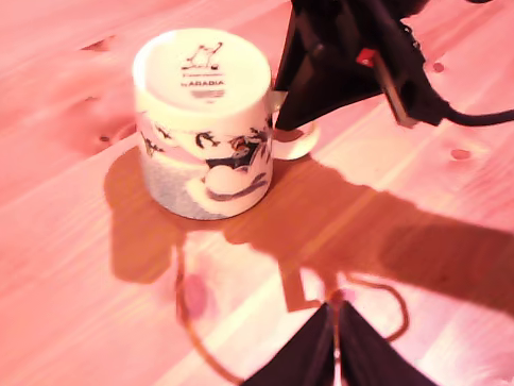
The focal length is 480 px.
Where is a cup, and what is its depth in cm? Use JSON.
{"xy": [207, 102], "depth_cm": 24.1}
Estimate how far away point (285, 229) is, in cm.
30.5
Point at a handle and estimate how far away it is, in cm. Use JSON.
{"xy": [289, 150], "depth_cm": 31.7}
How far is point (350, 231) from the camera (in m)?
0.313
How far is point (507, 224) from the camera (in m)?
0.338
